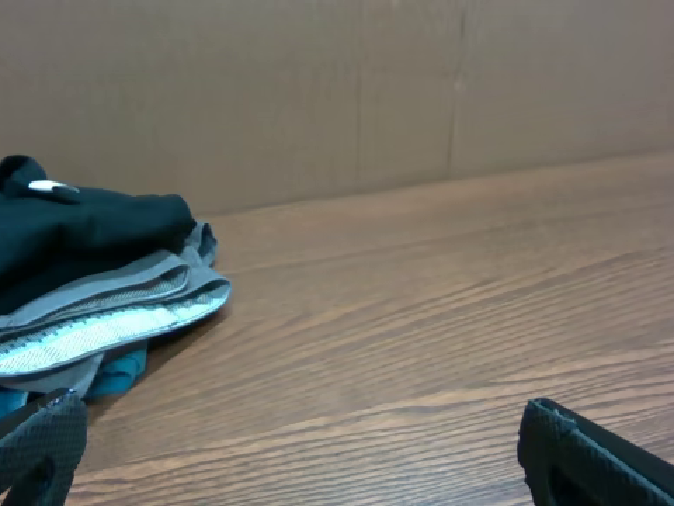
[INFO] pixel (80,151) camera range (centimeters): 52
[INFO] pixel (216,122) distance from pixel (80,151) (centimeters): 16
[INFO] pixel (612,399) z-depth (centimeters): 32
[INFO] pixel (372,484) depth estimate (centimeters): 27
[INFO] pixel (413,61) depth value (centimeters): 59
[INFO] distance from camera to pixel (31,383) (centimeters): 26
[INFO] depth to pixel (216,122) (centimeters): 55
[INFO] pixel (452,117) z-depth (centimeters): 65
